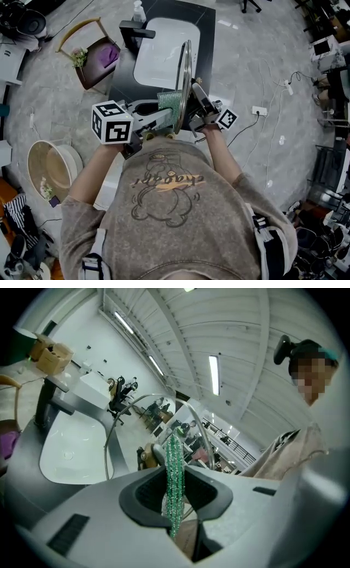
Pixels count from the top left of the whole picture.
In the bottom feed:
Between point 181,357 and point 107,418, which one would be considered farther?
point 181,357

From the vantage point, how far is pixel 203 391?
3.363 meters

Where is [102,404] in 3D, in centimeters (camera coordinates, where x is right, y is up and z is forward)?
(-149.4, 46.9, 136.4)

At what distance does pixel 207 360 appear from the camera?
179.9 centimetres

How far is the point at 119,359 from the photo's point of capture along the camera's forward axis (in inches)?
119.31

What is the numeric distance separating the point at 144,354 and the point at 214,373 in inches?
158.07

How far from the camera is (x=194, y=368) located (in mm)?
2459

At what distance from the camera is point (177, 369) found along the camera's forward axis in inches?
129.95

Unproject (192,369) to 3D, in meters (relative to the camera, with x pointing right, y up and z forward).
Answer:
(0.652, 1.956, 2.458)

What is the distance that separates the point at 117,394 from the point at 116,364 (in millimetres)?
3214

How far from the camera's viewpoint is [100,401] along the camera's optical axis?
1316 mm

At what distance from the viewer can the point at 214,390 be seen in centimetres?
221.4

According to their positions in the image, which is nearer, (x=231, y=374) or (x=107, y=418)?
(x=107, y=418)

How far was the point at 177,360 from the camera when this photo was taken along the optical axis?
2.738 meters

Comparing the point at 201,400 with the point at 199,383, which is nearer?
the point at 199,383

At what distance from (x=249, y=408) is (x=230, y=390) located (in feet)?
2.651

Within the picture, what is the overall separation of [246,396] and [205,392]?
69.86 inches
